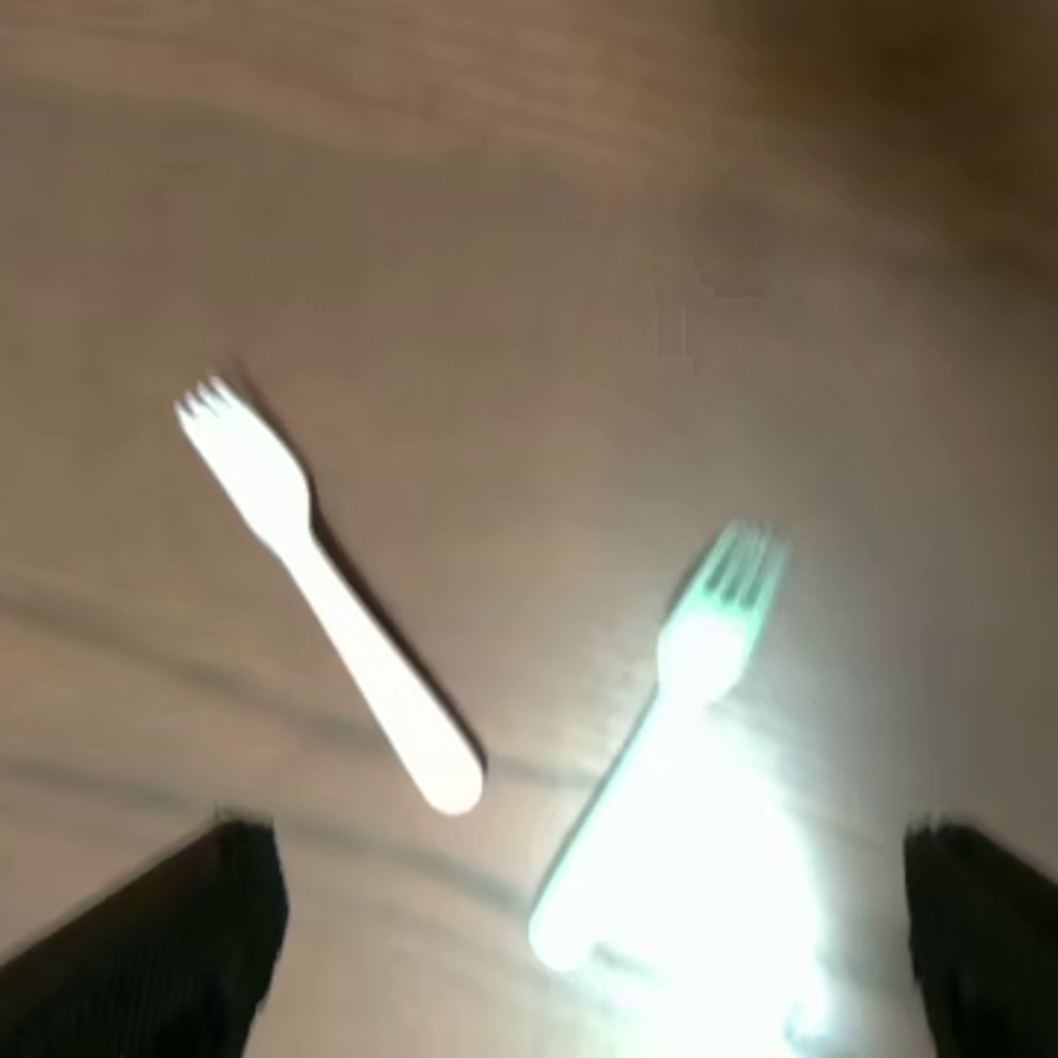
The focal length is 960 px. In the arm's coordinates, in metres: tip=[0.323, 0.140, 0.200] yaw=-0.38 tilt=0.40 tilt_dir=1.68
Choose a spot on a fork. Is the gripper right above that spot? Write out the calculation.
Fork: at (260, 471)
Where the gripper would land: (708, 570)
Gap right in the image ≈ -0.149 m
Gap up in the image ≈ 0.029 m
Image right, in the arm's axes = (cos(yaw), sin(yaw)) = (cos(-0.38), sin(-0.38)) = (0.929, -0.371)
Image up, in the arm's axes = (-sin(yaw), cos(yaw)) = (0.371, 0.929)
Move = gap right * image right + gap up * image up = -0.149 * (0.929, -0.371) + 0.029 * (0.371, 0.929) = (-0.128, 0.082) m
New position = tip + move = (0.323, 0.140) + (-0.128, 0.082) = (0.195, 0.222) m
Distance to move = sqrt((-0.128)^2 + 0.082^2) = 0.152 m
Lined up (within 0.02 m)? 0.152 >= 0.02, so no
